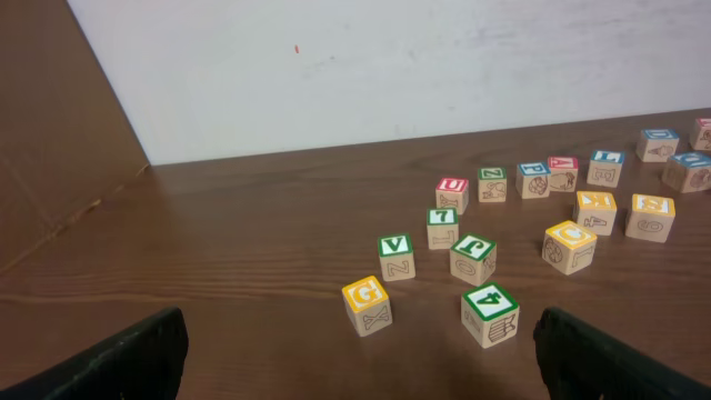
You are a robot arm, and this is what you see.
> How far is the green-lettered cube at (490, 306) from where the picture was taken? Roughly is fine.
26 centimetres.
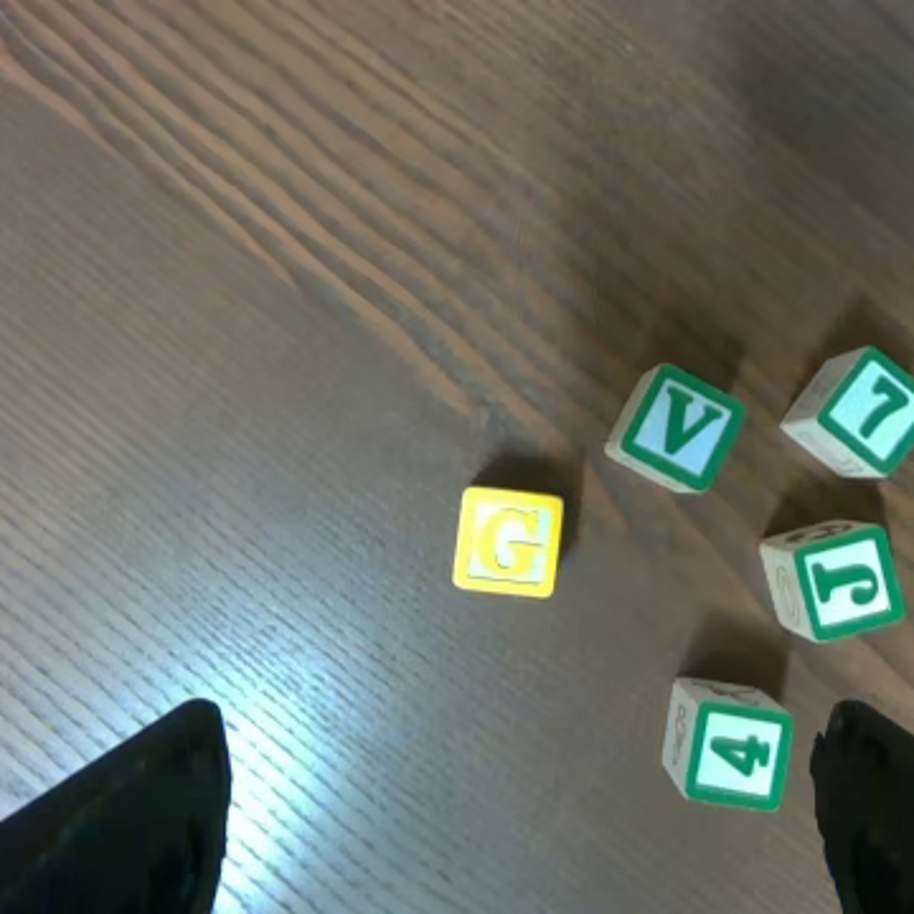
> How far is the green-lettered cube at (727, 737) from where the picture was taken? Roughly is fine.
25 centimetres.
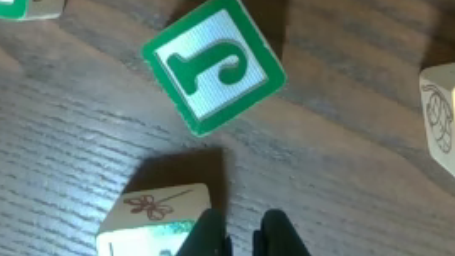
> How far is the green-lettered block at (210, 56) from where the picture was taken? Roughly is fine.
15 centimetres.
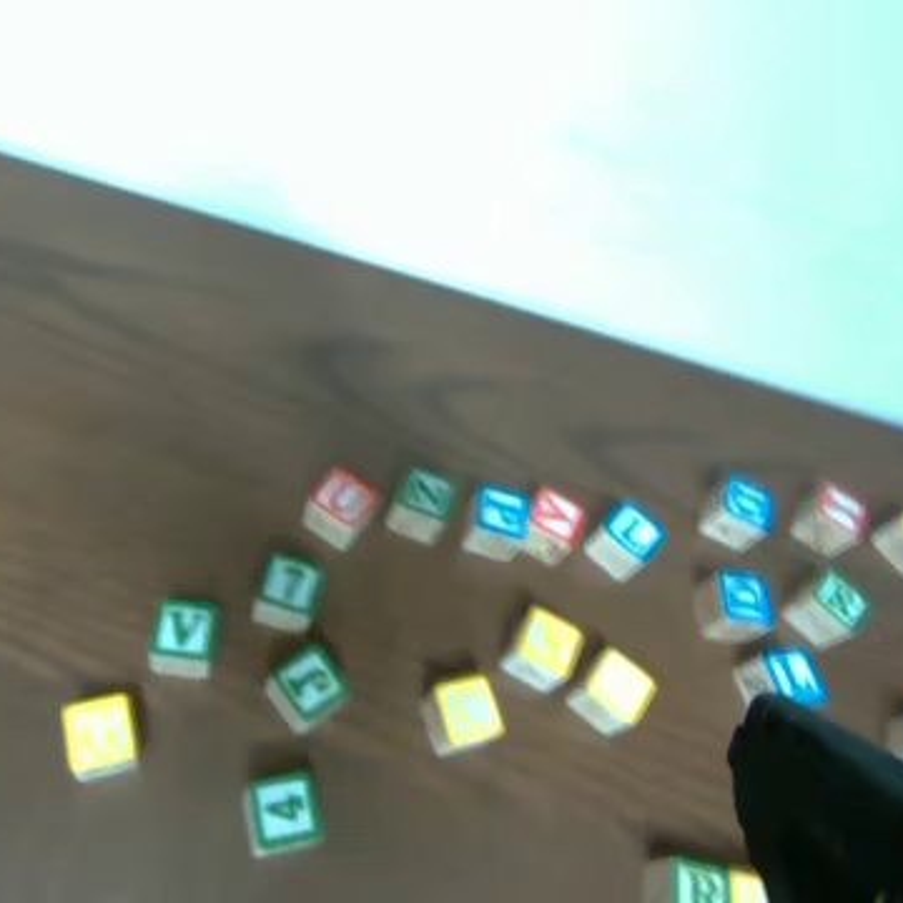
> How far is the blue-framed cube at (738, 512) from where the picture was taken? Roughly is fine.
51 centimetres.
